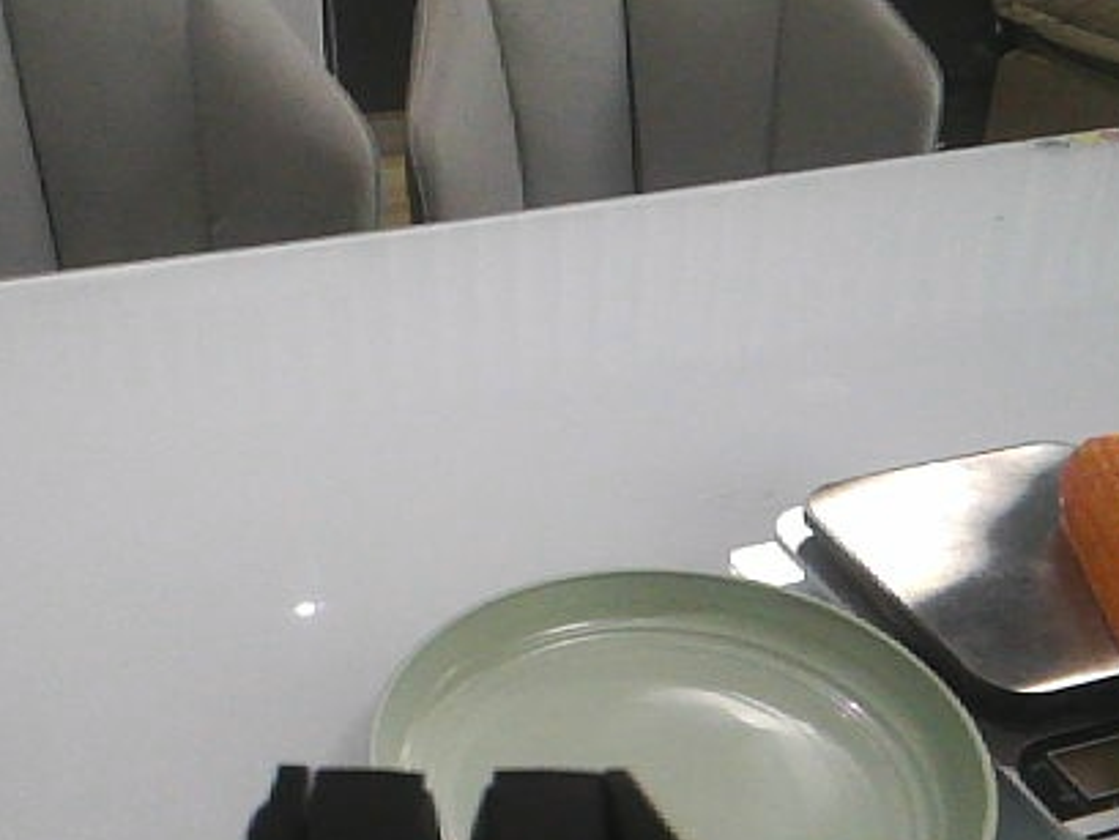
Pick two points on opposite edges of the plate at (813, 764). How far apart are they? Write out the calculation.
Physical size: about 19.7 cm
Edges: (390, 688), (993, 828)
Apparent size = sqrt((993 - 390)^2 + (828 - 688)^2) = 619 px
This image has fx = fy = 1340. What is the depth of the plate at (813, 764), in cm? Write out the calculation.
Distance from the camera = focal length * physical size / apparent size = 1340 * 19.7 / 619 = 42.6 cm
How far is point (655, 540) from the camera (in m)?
0.592
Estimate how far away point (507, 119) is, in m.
1.209
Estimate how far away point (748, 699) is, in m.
0.486
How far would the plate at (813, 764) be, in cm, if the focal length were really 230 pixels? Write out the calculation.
Distance from the camera = focal length * physical size / apparent size = 230 * 19.7 / 619 = 7.3 cm
